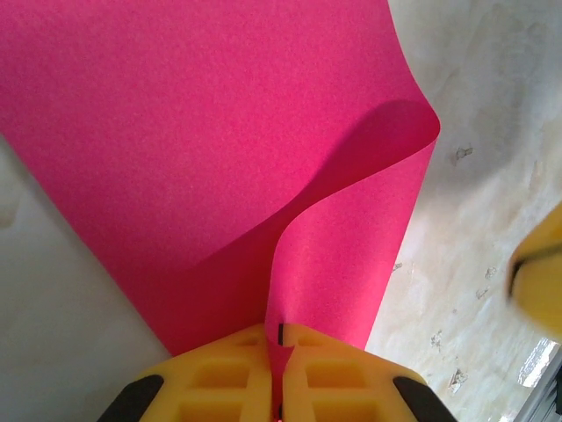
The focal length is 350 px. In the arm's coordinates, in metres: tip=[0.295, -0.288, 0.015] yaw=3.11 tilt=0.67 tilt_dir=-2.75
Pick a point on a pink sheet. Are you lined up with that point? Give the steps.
Pink sheet: pixel (229, 147)
Going straight down, the gripper lands at: (274, 337)
Gap right in the picture ≈ -0.014 m
Gap up in the picture ≈ 0.052 m
Picture right, in the arm's axes = (cos(yaw), sin(yaw)) = (cos(3.11), sin(3.11)) = (-1.000, 0.032)
Picture up, in the arm's axes = (-sin(yaw), cos(yaw)) = (-0.032, -1.000)
Move = gap right × picture right + gap up × picture up = -0.014 × (-1.000, 0.032) + 0.052 × (-0.032, -1.000) = (0.012, -0.052) m
Goal = tip + move = (0.295, -0.288) + (0.012, -0.052) = (0.307, -0.340) m
Length of the move = √(0.012² + (-0.052)²) = 0.053 m
Lined up (within 0.02 m)? 0.053 ≥ 0.02, so no
